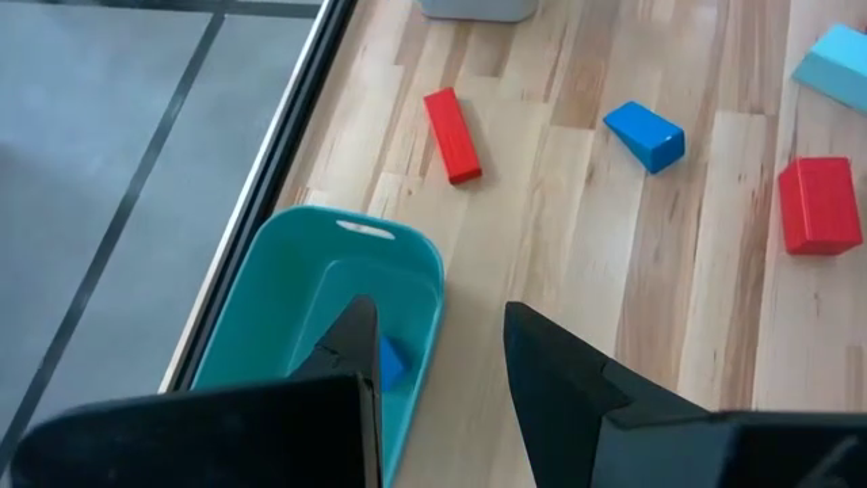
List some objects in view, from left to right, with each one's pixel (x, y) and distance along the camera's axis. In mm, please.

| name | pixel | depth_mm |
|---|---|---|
| teal plastic bin | [305, 265] | 366 |
| blue block | [392, 365] | 328 |
| red block | [450, 129] | 389 |
| blue block | [657, 143] | 330 |
| red block | [818, 206] | 285 |
| blue block | [836, 67] | 315 |

